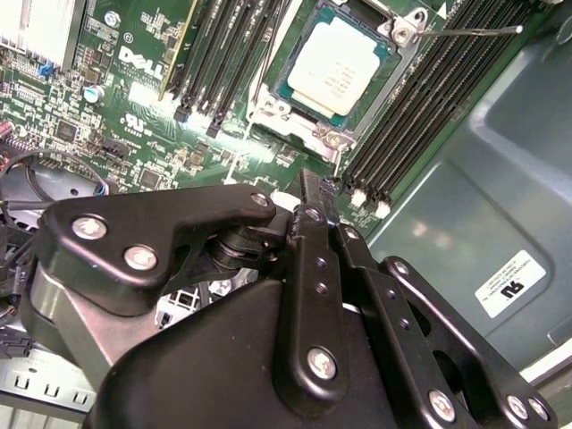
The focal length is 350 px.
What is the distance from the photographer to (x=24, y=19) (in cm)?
18.5

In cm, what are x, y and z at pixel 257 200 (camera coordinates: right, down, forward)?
(-0.9, -0.4, 11.5)

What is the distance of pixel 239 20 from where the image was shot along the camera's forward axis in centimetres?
19.3

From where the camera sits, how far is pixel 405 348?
0.077 m

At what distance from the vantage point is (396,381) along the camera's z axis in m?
0.071

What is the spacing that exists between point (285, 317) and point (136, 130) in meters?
0.195

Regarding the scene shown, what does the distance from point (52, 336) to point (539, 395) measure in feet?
0.380

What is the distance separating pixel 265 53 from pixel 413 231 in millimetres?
144

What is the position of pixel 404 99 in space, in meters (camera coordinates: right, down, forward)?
(0.073, -0.069, 0.216)

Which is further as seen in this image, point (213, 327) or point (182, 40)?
point (182, 40)

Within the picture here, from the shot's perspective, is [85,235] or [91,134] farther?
[91,134]

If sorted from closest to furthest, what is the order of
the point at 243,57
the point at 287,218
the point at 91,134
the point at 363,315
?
the point at 363,315
the point at 287,218
the point at 243,57
the point at 91,134

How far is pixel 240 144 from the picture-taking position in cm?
23.3

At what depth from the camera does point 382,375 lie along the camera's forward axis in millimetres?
76

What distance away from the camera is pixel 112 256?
0.217 feet

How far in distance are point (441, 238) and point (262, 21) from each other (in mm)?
159

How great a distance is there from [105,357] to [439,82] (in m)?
0.222

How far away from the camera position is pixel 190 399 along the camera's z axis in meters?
0.053

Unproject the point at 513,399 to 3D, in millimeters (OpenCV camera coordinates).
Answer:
(54, 44, 82)

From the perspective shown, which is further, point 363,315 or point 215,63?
point 215,63

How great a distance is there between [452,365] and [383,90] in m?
0.166

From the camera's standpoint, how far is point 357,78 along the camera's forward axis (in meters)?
0.204

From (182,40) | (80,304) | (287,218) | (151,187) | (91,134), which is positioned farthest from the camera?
(151,187)
